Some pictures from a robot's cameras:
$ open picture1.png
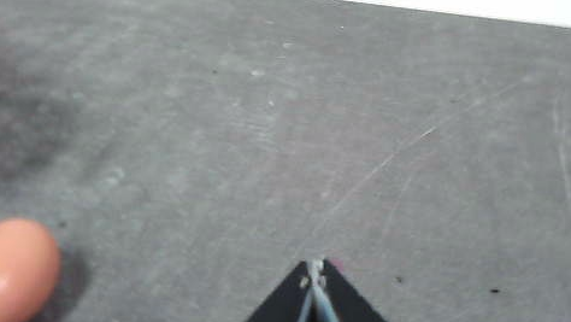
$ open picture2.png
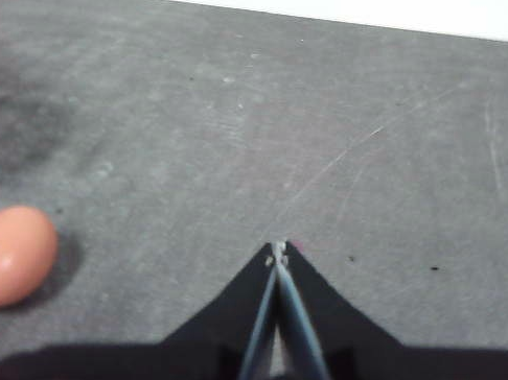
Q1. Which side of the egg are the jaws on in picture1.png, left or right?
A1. right

